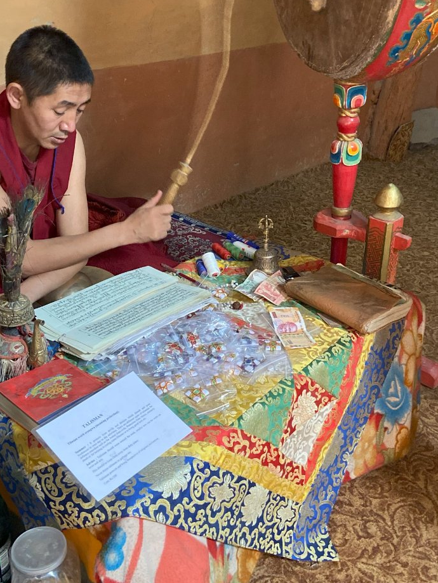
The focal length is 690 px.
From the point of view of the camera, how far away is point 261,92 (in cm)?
337

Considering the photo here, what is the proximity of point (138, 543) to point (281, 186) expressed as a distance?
2.74 meters

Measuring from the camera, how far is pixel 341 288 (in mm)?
1663

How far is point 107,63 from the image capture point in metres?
2.61

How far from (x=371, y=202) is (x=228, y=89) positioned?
38.4 inches

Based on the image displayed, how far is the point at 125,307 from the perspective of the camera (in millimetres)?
1550

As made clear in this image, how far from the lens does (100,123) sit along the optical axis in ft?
8.71

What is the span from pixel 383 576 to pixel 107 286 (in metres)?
0.89

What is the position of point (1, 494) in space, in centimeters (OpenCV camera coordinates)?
(-46, 43, 148)

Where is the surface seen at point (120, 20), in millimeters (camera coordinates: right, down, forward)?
(-377, -1044, 2574)

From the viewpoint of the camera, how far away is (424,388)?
2.21 m

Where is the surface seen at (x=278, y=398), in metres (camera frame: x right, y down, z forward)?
(0.12, 0.21, 1.39)

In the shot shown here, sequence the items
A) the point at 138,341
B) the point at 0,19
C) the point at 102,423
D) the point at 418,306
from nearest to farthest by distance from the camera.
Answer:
1. the point at 102,423
2. the point at 138,341
3. the point at 418,306
4. the point at 0,19

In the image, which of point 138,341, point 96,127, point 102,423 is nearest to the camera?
point 102,423

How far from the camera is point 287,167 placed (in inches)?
149

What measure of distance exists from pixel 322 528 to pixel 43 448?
725 mm

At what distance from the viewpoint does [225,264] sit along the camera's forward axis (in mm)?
1838

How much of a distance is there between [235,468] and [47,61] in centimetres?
102

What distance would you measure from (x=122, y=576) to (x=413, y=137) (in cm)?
377

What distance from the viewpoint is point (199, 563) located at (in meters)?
1.27

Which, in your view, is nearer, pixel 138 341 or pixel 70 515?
pixel 70 515

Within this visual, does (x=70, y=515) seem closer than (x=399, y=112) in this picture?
Yes

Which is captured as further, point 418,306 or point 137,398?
point 418,306
